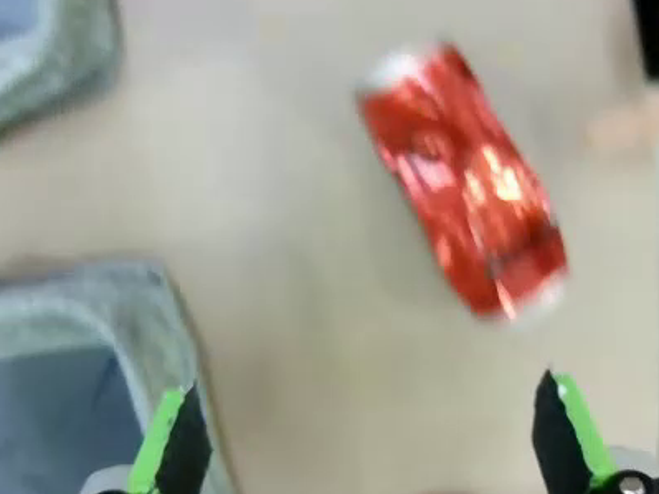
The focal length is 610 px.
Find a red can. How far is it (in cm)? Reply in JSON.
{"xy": [479, 200], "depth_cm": 25.8}
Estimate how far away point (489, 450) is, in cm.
32.1
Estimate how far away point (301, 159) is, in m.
0.291
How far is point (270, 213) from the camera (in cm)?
29.3
